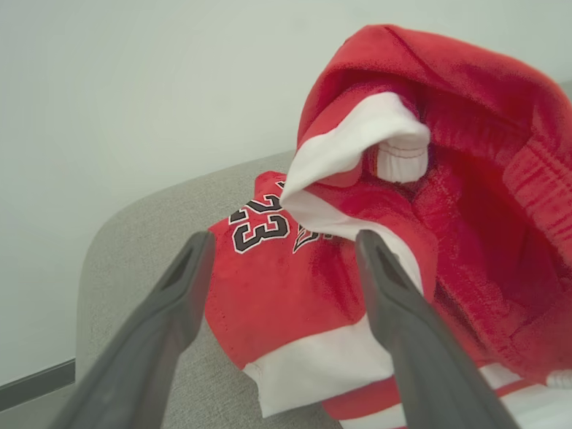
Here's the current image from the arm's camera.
Q: What's the distance from my viewpoint to point 432,413?
A: 61 mm.
Q: In terms of depth, which comes first from the camera: point 497,27 or point 347,288?
A: Point 347,288.
Q: Let me know the depth of point 348,384.
A: 138 mm.
Q: Say the depth of point 111,318.
A: 267 mm.
Q: depth of point 60,392
A: 594 mm.
Q: Compute the depth of point 546,25 in camera coordinates.
A: 498 mm.
